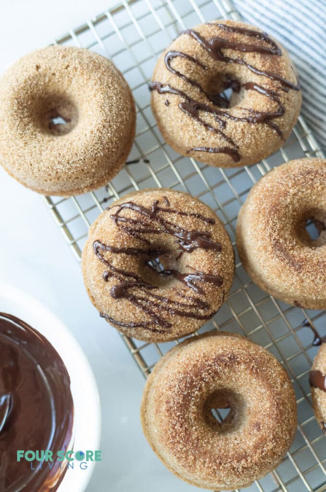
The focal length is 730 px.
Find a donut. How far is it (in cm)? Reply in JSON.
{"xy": [219, 389], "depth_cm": 37.5}
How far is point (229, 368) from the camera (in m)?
0.369
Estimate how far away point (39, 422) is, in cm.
34.7
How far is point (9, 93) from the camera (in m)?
0.374
